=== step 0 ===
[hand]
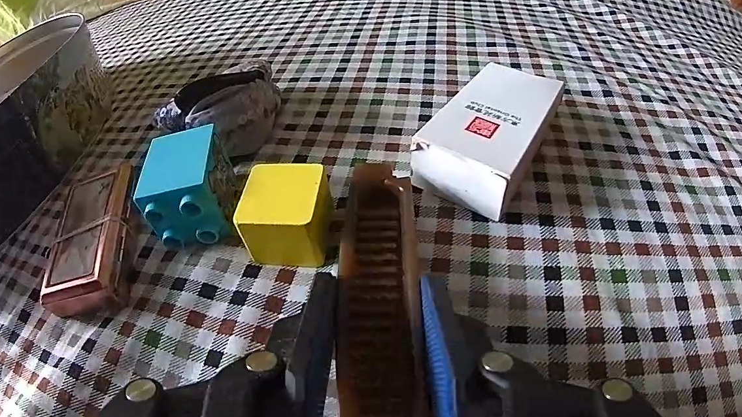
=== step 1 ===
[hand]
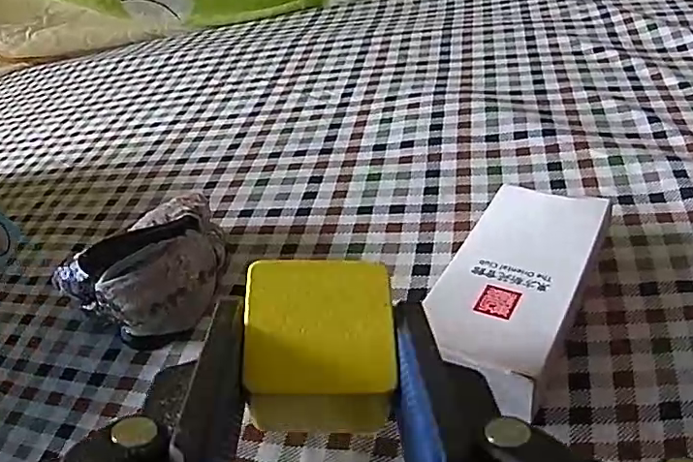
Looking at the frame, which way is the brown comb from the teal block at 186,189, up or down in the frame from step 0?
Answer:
down
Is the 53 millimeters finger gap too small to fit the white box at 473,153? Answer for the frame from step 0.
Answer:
no
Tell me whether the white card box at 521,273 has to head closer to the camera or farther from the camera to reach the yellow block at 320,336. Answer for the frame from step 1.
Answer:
closer
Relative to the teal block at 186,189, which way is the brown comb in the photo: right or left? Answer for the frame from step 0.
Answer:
right
